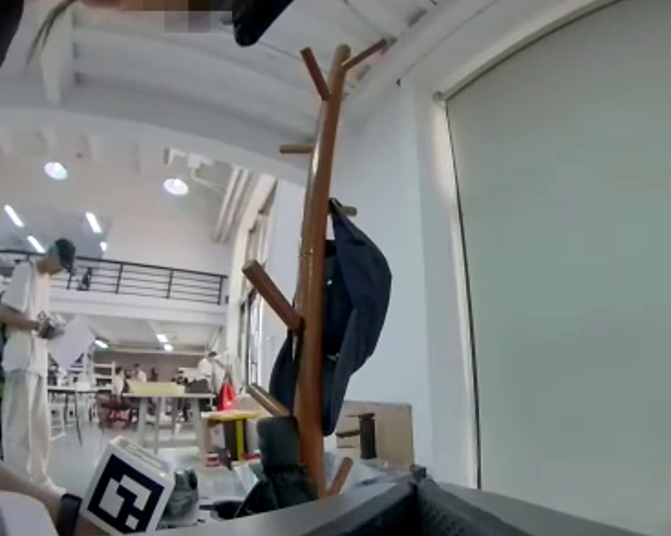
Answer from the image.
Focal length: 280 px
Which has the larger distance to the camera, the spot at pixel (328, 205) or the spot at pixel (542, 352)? The spot at pixel (542, 352).
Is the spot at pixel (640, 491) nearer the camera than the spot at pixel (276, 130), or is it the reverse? The spot at pixel (640, 491).
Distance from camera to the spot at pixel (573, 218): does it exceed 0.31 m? Yes.
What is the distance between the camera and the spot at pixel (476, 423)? 0.827 m.
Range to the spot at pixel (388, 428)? 0.875 m.
